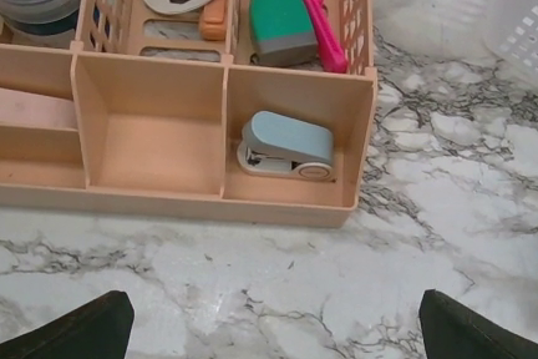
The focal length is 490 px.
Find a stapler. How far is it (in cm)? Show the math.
Pixel: (282, 146)
Edge pixels: (241, 141), (331, 149)
Size in pixels = sqrt((331 - 241)^2 + (149 - 141)^2) = 90 px
Real size ≈ 5.8 cm
Distance = focal length * real size / size in pixels = 490 * 5.8 / 90 = 31.6 cm
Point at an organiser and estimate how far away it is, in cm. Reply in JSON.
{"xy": [162, 115], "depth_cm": 31.6}
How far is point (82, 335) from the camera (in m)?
0.116
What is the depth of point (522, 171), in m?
0.366
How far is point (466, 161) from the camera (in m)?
0.363
